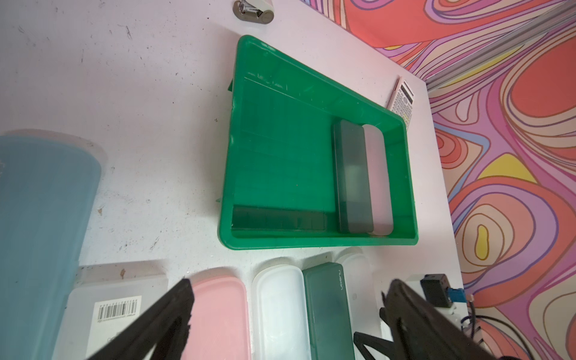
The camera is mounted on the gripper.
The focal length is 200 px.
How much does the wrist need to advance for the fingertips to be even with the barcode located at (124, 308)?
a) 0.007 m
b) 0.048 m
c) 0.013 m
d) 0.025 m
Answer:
b
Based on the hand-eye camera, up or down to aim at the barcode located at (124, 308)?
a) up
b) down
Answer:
b
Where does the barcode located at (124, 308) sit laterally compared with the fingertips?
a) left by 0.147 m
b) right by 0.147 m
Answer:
a
